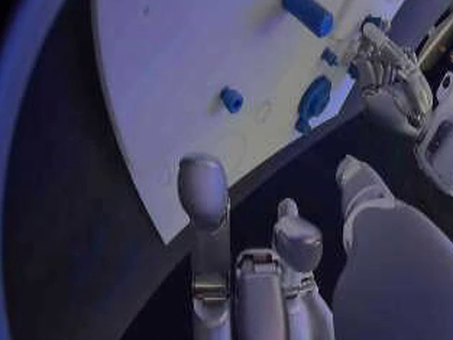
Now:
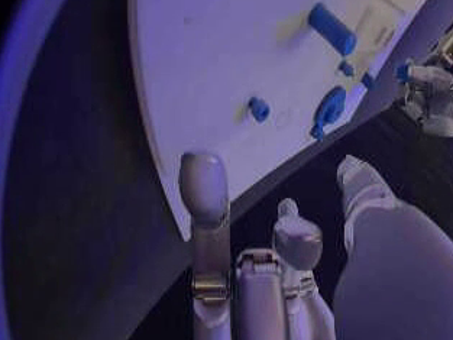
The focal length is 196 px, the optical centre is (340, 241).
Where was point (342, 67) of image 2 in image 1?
[325, 55]
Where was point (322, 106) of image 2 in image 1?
[305, 98]
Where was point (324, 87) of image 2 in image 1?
[307, 77]
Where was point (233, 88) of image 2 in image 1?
[202, 80]
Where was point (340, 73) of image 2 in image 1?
[323, 61]
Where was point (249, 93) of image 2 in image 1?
[221, 83]
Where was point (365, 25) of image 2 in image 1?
[348, 10]
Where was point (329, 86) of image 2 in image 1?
[311, 76]
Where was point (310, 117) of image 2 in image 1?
[293, 110]
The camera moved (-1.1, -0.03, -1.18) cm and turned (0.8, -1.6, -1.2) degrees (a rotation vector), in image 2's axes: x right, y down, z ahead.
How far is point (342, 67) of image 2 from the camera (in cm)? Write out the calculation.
In image 1: (325, 55)
Lens distortion: too large to triangulate
Estimated depth ≈ 21.2 cm
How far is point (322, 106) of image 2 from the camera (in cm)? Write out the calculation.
In image 1: (305, 98)
Lens distortion: too large to triangulate
Estimated depth ≈ 25.0 cm
